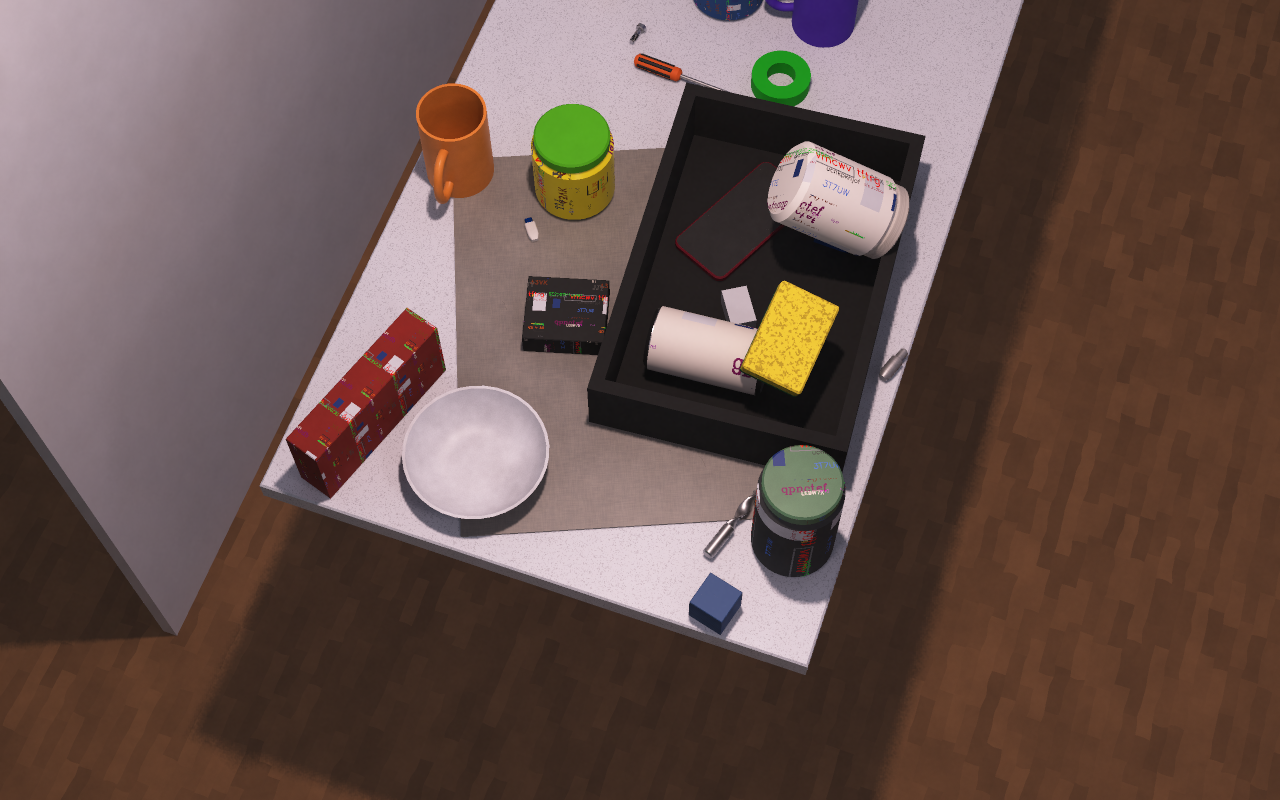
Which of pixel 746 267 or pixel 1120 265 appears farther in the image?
pixel 1120 265

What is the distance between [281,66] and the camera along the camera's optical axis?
2.22 meters

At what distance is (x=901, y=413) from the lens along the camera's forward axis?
8.551 ft

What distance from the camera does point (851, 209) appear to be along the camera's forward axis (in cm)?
181.4

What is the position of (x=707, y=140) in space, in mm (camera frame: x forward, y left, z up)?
(2011, -74, 285)

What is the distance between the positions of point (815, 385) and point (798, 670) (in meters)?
0.30

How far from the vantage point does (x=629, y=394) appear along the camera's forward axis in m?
1.79

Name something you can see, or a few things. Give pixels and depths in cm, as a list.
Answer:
- bowl [475,452]: 184.1 cm
- jar [797,510]: 166.2 cm

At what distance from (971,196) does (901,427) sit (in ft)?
1.34

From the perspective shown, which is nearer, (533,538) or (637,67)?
(533,538)

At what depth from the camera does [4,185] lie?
1689 mm

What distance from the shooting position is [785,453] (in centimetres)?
168.7

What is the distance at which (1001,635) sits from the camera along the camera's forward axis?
245.7cm

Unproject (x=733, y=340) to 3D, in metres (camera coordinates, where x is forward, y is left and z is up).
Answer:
(1.823, -0.093, 0.059)

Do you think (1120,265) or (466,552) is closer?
(466,552)

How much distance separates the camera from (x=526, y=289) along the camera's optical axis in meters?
1.93

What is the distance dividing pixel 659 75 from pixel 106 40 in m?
0.60

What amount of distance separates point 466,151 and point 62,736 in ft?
3.38
